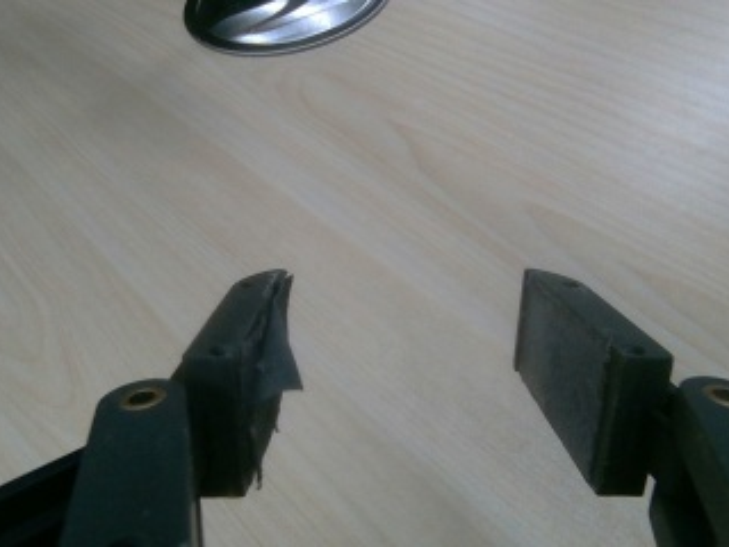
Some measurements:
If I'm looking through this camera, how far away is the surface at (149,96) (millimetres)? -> 298
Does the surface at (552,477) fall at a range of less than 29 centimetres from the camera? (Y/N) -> Y.
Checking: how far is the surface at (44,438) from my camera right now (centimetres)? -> 18.8
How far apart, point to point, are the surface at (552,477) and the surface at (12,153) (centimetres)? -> 32.1
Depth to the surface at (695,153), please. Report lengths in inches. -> 9.1
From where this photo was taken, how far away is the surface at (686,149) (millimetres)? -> 232
